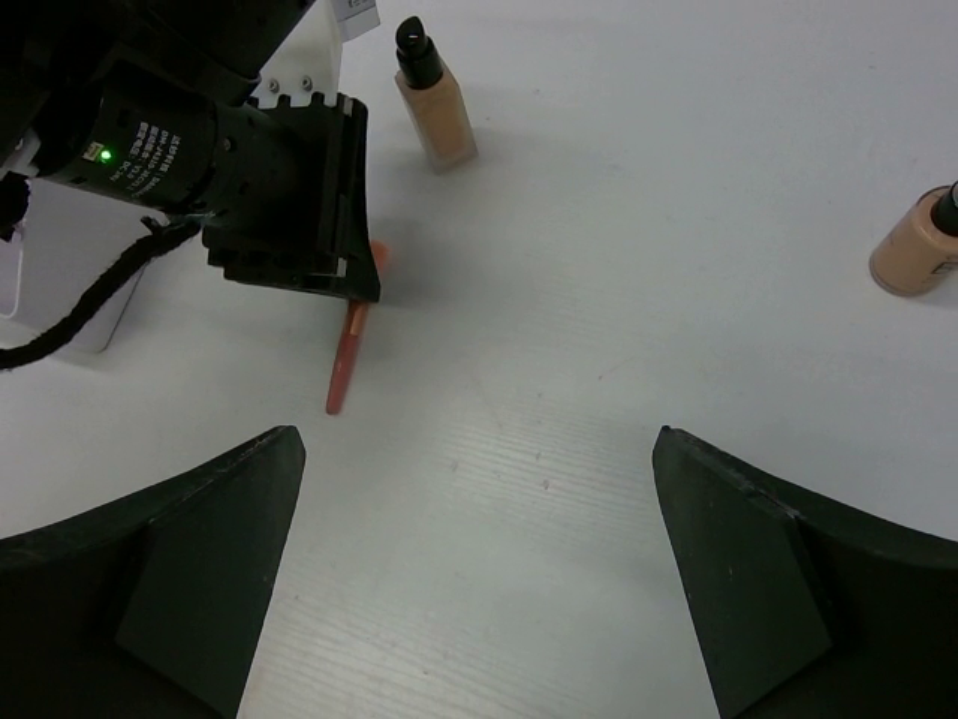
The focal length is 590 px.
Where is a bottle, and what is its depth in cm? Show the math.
Position in the image: (430, 90)
Edge pixels: (406, 103), (456, 82)
Size in the image = √((456 - 406)² + (103 - 82)²) = 54 px
True size ≈ 3.1 cm
Depth = focal length × true size / size in the image = 590 × 3.1 / 54 = 33.9 cm
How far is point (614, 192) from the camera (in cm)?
37.1
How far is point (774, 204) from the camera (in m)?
0.347
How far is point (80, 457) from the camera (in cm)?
38.3
